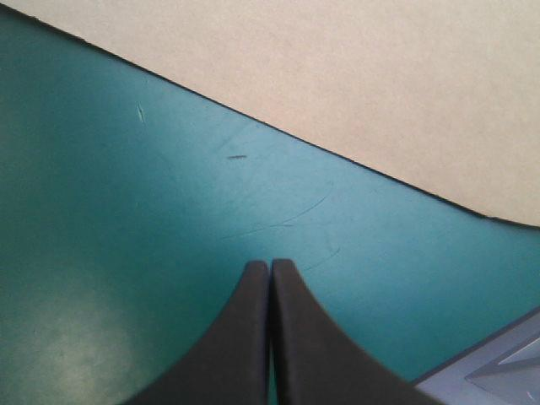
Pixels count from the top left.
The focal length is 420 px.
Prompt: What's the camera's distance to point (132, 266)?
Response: Its depth is about 18.6 cm.

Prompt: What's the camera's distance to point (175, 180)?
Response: Its depth is about 19.4 cm.

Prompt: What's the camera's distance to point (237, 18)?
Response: Its depth is about 20.9 cm.

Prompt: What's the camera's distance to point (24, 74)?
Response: Its depth is about 19.7 cm.

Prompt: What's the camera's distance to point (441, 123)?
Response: Its depth is about 20.7 cm.

